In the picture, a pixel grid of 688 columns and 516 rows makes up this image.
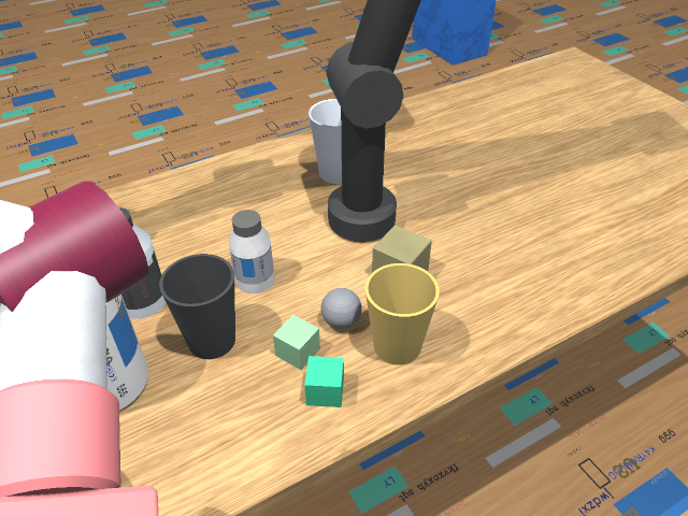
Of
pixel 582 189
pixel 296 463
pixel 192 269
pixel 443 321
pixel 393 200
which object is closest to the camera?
pixel 296 463

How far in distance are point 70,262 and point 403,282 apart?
39.0cm

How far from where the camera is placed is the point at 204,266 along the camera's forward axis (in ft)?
2.016

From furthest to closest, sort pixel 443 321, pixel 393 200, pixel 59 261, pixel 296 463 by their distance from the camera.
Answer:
pixel 393 200 → pixel 443 321 → pixel 296 463 → pixel 59 261

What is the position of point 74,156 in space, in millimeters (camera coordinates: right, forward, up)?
(-918, 2109, 346)

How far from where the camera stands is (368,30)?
603 mm

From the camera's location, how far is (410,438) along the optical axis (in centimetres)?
132.0

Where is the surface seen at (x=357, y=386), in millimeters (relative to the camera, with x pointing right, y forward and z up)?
(13, 603, -125)

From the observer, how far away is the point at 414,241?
0.685m

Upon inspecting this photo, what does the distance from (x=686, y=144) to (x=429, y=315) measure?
0.582 meters

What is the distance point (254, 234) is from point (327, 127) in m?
0.201

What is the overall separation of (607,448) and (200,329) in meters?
1.045

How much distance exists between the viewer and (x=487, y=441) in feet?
4.308

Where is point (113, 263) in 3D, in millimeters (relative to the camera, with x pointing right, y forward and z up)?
(-105, 282, -3)

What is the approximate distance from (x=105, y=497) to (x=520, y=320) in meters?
0.517

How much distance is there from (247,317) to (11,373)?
1.410 feet

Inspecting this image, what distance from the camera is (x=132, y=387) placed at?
1.896 ft

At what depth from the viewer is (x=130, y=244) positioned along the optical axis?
0.936 ft

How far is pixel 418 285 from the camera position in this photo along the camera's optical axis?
0.610 meters

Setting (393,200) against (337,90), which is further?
(393,200)

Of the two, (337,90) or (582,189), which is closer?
(337,90)

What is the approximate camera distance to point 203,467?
0.543 metres
